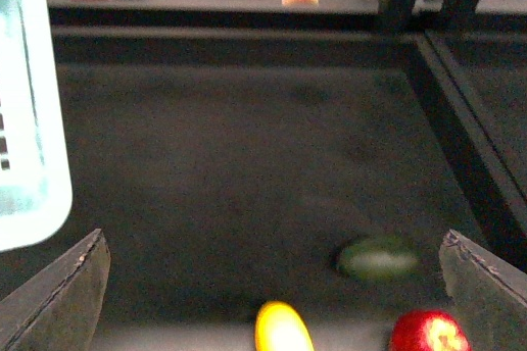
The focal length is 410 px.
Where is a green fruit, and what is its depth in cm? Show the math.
Location: (376, 256)
Edges: (337, 258), (419, 258)
Size in the image = 419 - 337 = 82 px
Physical size ≈ 9.6 cm
Depth = focal length · physical size / size in the image = 410 · 9.6 / 82 = 48.0 cm
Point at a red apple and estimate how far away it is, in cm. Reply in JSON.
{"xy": [430, 348], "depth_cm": 39.6}
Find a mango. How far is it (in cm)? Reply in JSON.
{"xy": [284, 346], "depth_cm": 39.9}
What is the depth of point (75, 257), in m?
0.085
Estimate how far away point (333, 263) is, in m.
0.516
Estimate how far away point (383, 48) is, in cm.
76.2
